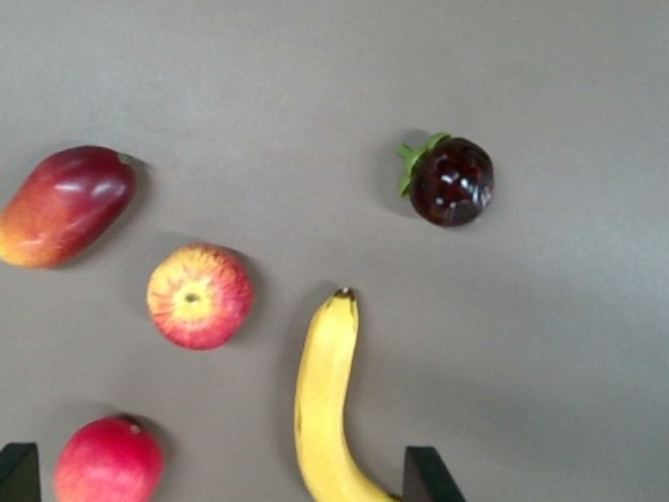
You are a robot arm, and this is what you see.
The apple at <199, 295> is approximately 0.070 meters in width.
To fit around the red-yellow oval fruit at <62, 204>, the fingers should spread 0.065 meters.
The breadth of the dark purple round fruit at <446, 182> is about 0.059 meters.
The plain red pomegranate at <107, 472> sits 0.440 meters from the camera.
